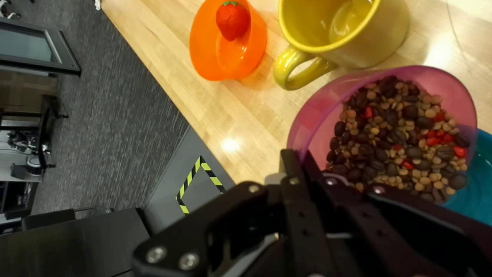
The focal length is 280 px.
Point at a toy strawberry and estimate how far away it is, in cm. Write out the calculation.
Pixel: (232, 20)
Endpoints: (217, 26), (249, 12)
Span in pixels = sqrt((249 - 217)^2 + (26 - 12)^2) = 35 px
Actual span ≈ 4.6 cm
Distance = focal length * actual span / span in pixels = 280 * 4.6 / 35 = 36.8 cm
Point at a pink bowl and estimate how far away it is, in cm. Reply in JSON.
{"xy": [434, 82], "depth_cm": 17.3}
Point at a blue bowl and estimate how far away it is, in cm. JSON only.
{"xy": [480, 184], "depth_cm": 23.1}
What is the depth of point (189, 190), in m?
2.128
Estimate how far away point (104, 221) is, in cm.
229.2
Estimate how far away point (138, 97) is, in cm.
260.2
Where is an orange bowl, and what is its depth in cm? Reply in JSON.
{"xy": [215, 50], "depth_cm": 43.5}
